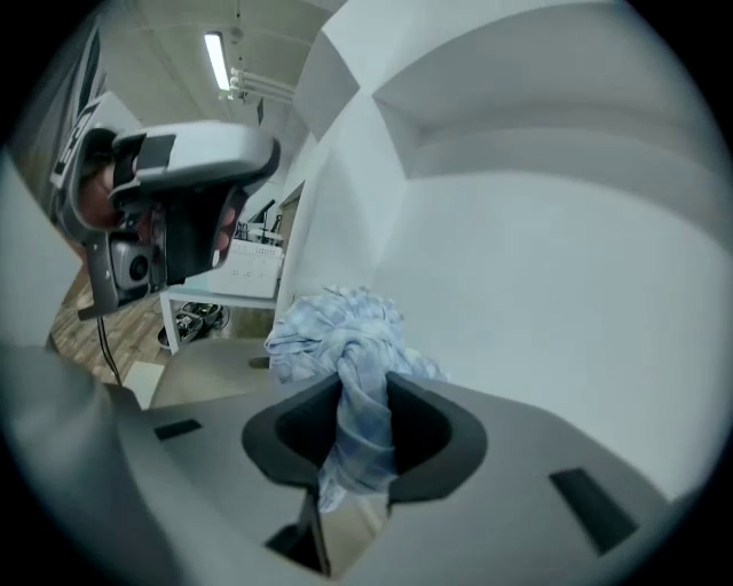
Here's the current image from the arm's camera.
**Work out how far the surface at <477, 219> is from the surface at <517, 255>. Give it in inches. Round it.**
3 in

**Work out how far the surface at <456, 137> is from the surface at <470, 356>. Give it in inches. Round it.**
16 in

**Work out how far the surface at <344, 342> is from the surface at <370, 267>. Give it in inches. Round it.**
13 in

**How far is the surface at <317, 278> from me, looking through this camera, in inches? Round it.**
14 in

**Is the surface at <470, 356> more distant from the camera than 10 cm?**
yes

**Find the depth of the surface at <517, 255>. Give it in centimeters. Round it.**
19 cm

